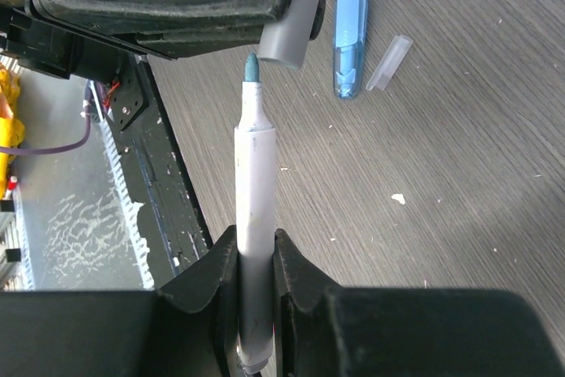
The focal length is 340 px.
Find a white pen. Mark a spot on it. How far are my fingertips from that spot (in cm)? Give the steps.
Where the fingertips would meet: pixel (255, 233), depth ≈ 14.9 cm
White pen: pixel (255, 148), depth ≈ 9.9 cm
Ahead = object depth - fingertip depth = 9.9 - 14.9 = -5.0 cm
Right of the fingertips ≈ 0.1 cm
Down from the fingertips ≈ -3.1 cm
Total distance = √(ahead² + right² + down²) = √((-5.0)² + 0.1² + (-3.1)²) = 5.9 cm
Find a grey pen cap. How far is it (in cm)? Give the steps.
Pixel: (286, 34)
Edge pixels: (266, 24), (310, 35)
Apparent span = √((310 - 266)² + (35 - 24)²) = 45 px
True span ≈ 1.2 cm
Distance from the camera = focal length · true span / apparent span = 340 · 1.2 / 45 = 9.1 cm
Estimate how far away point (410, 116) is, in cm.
24.8
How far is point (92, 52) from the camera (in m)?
0.440
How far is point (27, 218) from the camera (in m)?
0.681
